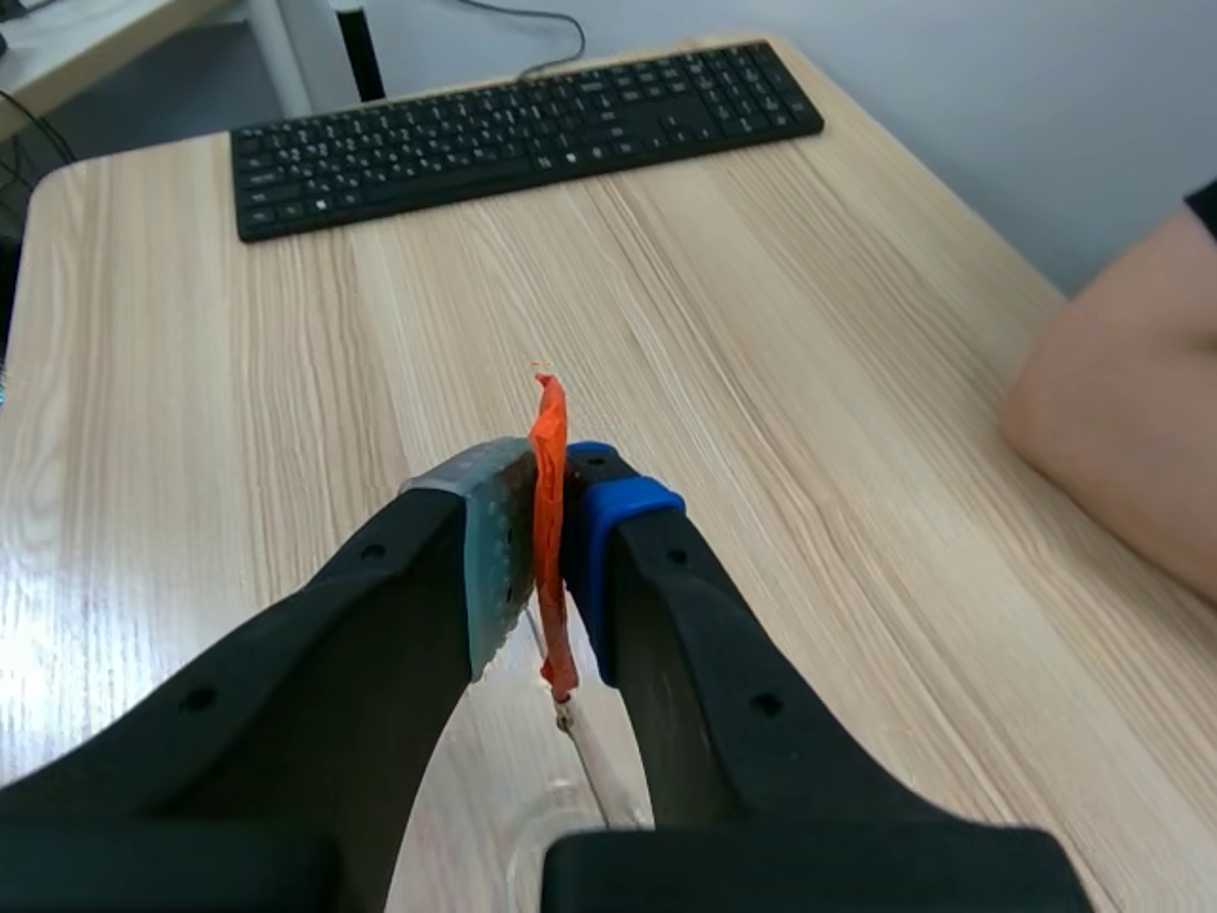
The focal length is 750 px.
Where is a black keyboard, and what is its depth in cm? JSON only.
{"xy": [514, 124], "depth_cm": 53.5}
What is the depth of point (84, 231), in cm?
49.4
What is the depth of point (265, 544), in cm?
35.3
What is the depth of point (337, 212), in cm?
48.6
